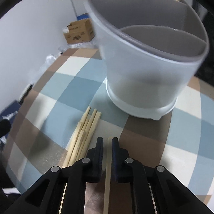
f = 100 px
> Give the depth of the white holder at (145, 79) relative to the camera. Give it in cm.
around 6.9 cm
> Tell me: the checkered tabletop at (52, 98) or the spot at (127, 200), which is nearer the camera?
the spot at (127, 200)
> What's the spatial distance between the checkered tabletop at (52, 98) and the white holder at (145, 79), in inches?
around 6.6 in
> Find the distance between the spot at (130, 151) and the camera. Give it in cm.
around 11.5 cm
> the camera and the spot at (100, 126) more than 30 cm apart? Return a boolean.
false
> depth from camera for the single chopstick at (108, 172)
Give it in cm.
around 10.6 cm
